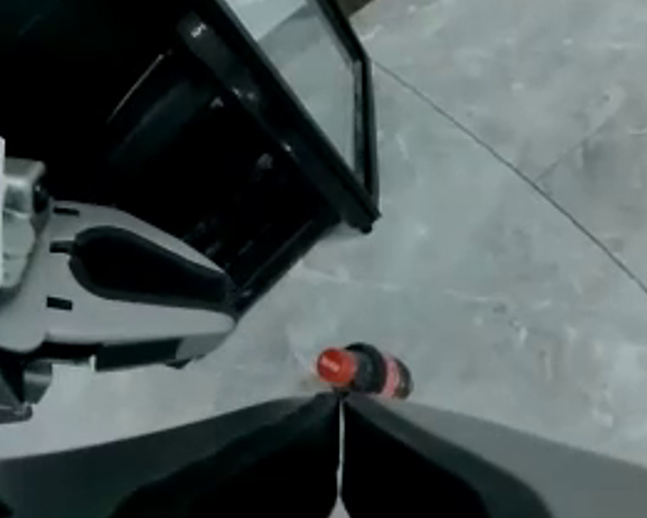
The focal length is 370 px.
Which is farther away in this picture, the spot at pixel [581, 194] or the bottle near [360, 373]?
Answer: The spot at pixel [581, 194]
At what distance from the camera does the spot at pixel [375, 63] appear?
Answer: ~0.717 m
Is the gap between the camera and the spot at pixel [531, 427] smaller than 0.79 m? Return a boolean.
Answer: True
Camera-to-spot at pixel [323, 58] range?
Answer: ~0.555 m
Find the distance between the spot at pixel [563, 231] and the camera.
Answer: ~0.412 m
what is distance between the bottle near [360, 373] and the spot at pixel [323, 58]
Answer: ~0.484 m
